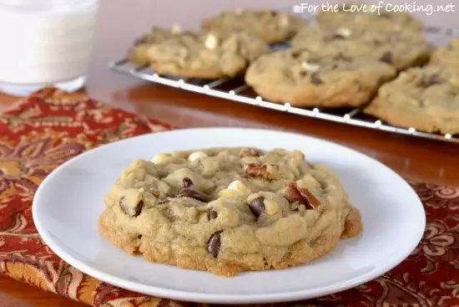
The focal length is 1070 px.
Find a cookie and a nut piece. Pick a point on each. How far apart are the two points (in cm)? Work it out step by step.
Cookie: pixel (229, 211), depth: about 41.4 cm
Nut piece: pixel (301, 196), depth: about 43.5 cm
Offset in the image plane: about 3.0 cm
Depth offset = 43.5 - 41.4 = 2.1 cm
Distance = sqrt(offset in the image plane^2 + depth offset^2) = sqrt(3.0^2 + 2.1^2) = 3.7 cm
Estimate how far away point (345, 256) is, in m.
0.422
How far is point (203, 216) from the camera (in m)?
0.419
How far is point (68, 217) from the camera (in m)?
0.449
